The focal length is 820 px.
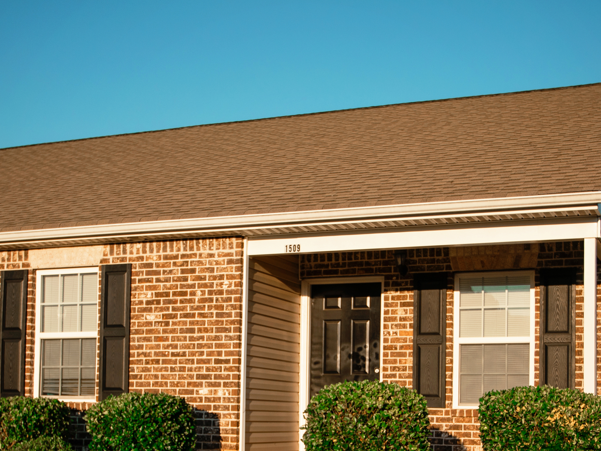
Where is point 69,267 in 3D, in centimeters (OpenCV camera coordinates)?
(-297, 53, 1059)

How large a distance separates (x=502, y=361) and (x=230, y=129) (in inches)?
270

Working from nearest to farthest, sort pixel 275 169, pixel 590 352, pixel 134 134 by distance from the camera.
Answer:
pixel 590 352, pixel 275 169, pixel 134 134

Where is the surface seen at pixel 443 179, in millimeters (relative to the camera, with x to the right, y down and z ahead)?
(1630, -526, 9364)

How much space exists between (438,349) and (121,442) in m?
3.75

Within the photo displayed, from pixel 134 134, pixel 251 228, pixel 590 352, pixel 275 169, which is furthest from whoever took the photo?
pixel 134 134

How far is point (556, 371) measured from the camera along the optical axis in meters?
9.02

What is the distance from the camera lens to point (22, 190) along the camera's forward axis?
12.6m

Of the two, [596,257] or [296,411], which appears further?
[296,411]

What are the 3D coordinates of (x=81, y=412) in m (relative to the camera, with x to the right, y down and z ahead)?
(-2.75, 2.35, 10.26)

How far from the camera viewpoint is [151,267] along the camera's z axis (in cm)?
1014

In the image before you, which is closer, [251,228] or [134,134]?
[251,228]

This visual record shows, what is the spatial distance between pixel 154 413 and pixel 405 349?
3099 millimetres

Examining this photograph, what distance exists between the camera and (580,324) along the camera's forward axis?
9.10 meters

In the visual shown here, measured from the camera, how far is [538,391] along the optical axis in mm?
7439

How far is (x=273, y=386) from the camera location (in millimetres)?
10122

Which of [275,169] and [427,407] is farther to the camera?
[275,169]

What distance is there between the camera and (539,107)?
39.3 feet

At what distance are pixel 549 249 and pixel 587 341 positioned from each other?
5.86 ft

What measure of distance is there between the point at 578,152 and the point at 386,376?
3.46 m

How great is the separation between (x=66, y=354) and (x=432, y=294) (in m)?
4.74

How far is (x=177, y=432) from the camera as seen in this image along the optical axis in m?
8.86

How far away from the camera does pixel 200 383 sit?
967 cm
